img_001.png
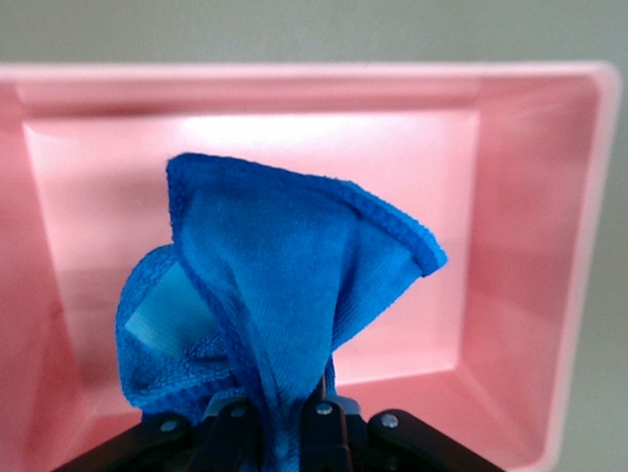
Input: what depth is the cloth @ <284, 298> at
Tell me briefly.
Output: The cloth @ <284, 298> sits about 13.3 cm away.
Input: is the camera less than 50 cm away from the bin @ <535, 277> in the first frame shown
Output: Yes.
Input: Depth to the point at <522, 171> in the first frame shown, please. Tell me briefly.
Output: The point at <522, 171> in the first frame shown sits about 23.7 cm away.
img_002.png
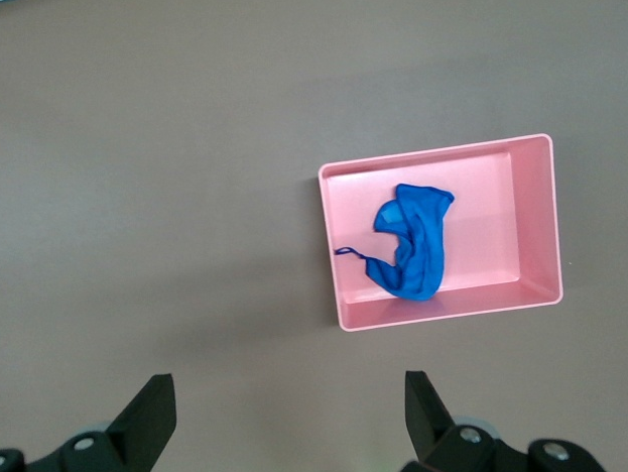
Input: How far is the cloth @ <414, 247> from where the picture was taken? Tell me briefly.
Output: The depth is 61.6 cm.
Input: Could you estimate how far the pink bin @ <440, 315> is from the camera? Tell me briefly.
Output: Somewhere near 57.3 cm.
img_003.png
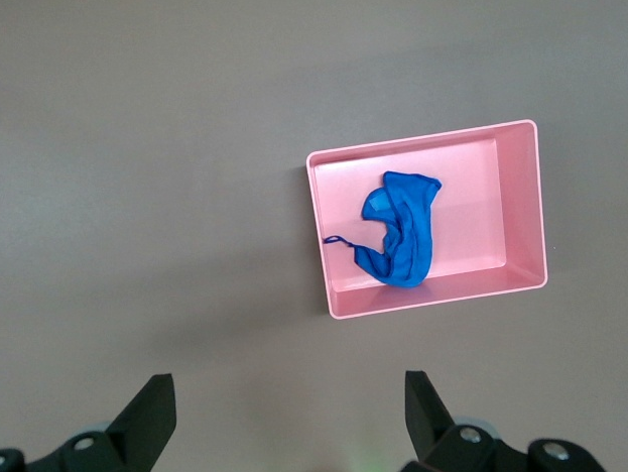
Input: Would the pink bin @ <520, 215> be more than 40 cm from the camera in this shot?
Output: Yes.
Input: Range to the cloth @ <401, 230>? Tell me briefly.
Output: Estimated at 62.1 cm.
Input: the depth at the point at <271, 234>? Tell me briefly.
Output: Roughly 65.1 cm from the viewpoint.
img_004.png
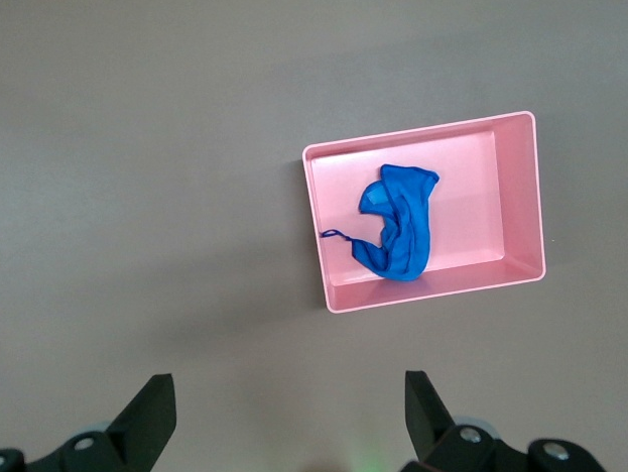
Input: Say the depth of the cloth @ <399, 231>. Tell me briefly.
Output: About 61.7 cm.
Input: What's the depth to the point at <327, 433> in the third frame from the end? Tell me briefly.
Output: 68.9 cm, roughly.
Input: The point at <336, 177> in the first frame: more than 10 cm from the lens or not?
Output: Yes.
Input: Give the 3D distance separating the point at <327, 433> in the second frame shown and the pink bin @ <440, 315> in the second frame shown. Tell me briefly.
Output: Roughly 30.8 cm in a straight line.
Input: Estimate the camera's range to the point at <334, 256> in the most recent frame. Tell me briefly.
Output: It's 65.6 cm away.
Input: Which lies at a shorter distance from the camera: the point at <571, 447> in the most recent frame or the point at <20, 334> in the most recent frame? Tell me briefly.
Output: The point at <571, 447> in the most recent frame.
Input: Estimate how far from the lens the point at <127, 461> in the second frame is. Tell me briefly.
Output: Its depth is about 11.4 cm.
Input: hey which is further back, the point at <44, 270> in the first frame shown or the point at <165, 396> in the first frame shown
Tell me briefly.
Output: The farther one is the point at <44, 270> in the first frame shown.
